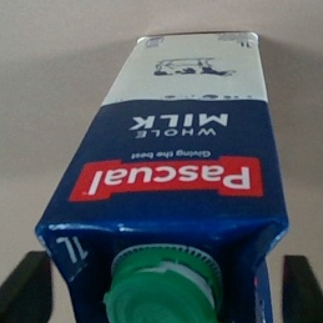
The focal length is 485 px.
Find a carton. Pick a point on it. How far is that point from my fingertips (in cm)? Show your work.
Where the fingertips would meet: at (166, 289), depth ≈ 16.4 cm
Carton: at (181, 152), depth ≈ 16.1 cm
Forward = object depth - fingertip depth = 16.1 - 16.4 = -0.3 cm
Right of the fingertips ≈ 0.5 cm
Down from the fingertips ≈ -4.7 cm
Distance = √(forward² + right² + down²) = √((-0.3)² + 0.5² + (-4.7)²) = 4.7 cm
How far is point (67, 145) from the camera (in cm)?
33.9
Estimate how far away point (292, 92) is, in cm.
31.6
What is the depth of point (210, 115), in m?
0.185
